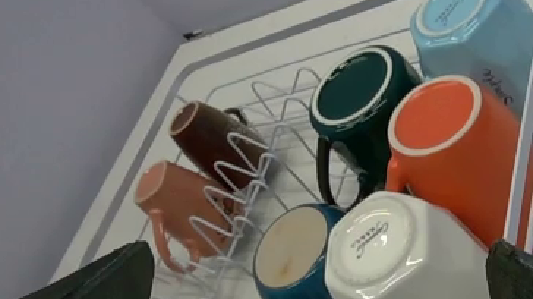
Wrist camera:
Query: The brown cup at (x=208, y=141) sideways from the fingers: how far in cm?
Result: Taken left-right from the claw, the brown cup at (x=208, y=141) is located 10.6 centimetres left.
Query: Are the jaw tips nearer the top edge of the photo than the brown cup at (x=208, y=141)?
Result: No.
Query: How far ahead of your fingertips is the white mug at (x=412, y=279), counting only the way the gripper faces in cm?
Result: In the pointing direction, the distance still to close between the jaws and the white mug at (x=412, y=279) is 4.5 centimetres.
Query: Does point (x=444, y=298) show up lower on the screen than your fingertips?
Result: Yes.
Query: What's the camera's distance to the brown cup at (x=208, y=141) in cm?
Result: The estimated depth of the brown cup at (x=208, y=141) from the camera is 54.3 centimetres.
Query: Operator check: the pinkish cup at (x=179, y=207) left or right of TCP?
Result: To reach the pinkish cup at (x=179, y=207), the hand has to go left.
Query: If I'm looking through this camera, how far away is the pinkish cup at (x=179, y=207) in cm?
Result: In this image, the depth of the pinkish cup at (x=179, y=207) is roughly 51.3 centimetres.
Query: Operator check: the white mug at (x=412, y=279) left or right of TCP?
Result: In this image, the white mug at (x=412, y=279) sits on the gripper's right.
